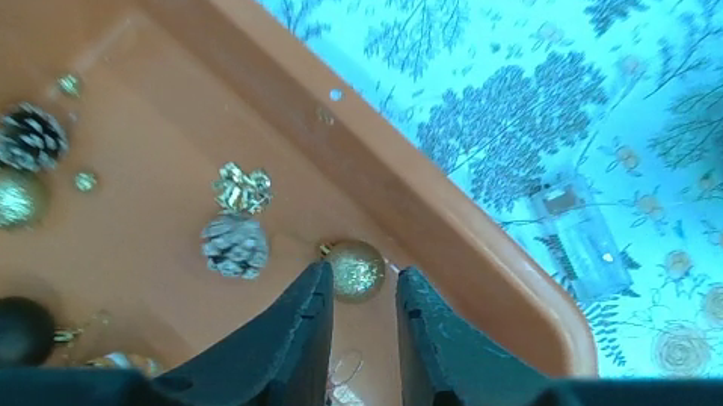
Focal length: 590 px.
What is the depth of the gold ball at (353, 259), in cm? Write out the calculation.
Physical size ≈ 3.9 cm
Edges: (345, 239), (368, 297)
Size in the image = √((368 - 345)² + (297 - 239)²) = 62 px
Depth = focal length · physical size / size in the image = 590 · 3.9 / 62 = 37.1 cm
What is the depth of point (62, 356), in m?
0.359
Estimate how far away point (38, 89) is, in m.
0.367
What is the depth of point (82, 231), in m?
0.367
